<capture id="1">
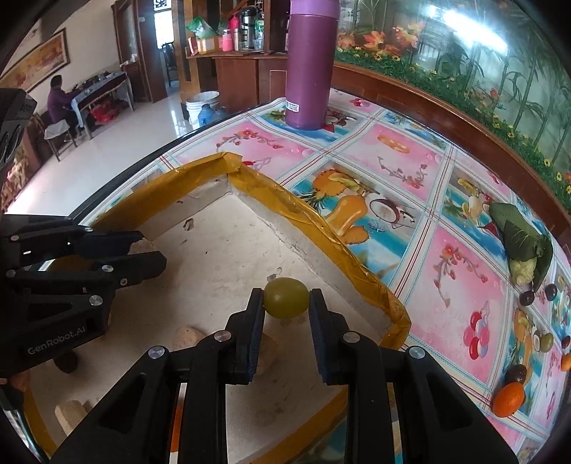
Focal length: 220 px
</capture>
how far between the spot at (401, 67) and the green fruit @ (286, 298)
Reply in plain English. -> The direct distance between the spot at (401, 67) and the green fruit @ (286, 298) works out to 46.5 inches.
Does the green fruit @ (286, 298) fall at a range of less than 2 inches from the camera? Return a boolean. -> false
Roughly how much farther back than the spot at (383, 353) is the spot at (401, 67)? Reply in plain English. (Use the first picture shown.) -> Subtracting the depth of the spot at (383, 353) from that of the spot at (401, 67) gives 24.8 inches.
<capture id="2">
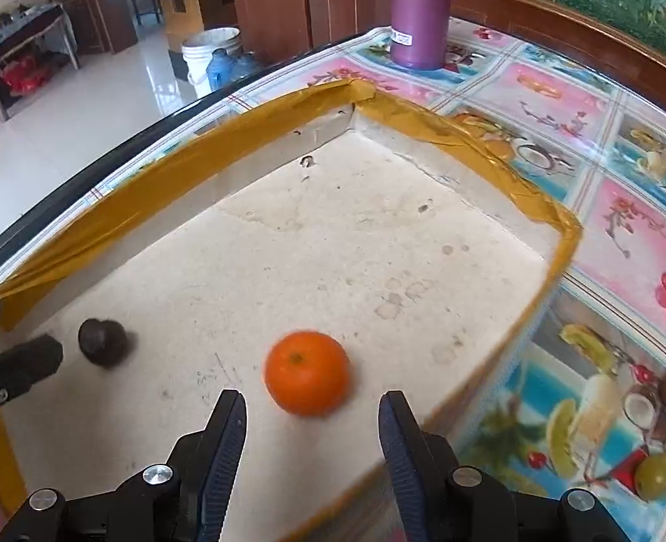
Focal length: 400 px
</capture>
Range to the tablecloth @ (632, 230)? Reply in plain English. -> The depth of the tablecloth @ (632, 230) is 9.2 inches.
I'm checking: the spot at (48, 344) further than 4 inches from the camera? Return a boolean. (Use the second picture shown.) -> true
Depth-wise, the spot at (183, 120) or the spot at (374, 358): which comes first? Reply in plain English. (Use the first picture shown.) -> Of the spot at (183, 120) and the spot at (374, 358), the shallower in depth is the spot at (374, 358).
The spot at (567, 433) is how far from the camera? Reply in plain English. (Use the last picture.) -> From the lens, the spot at (567, 433) is about 6.0 inches away.
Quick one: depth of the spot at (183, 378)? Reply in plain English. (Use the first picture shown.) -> The spot at (183, 378) lies at roughly 2.4 inches from the camera.
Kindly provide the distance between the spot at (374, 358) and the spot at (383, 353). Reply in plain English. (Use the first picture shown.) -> The actual distance between the spot at (374, 358) and the spot at (383, 353) is close to 0.5 inches.
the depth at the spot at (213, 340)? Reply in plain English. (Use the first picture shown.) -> The z-distance from the camera to the spot at (213, 340) is 2.9 inches.
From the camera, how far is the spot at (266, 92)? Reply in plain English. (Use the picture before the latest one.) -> In camera coordinates, the spot at (266, 92) has a depth of 44.8 inches.
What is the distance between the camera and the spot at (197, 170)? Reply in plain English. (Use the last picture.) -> From where the picture was taken, the spot at (197, 170) is about 8.8 inches away.
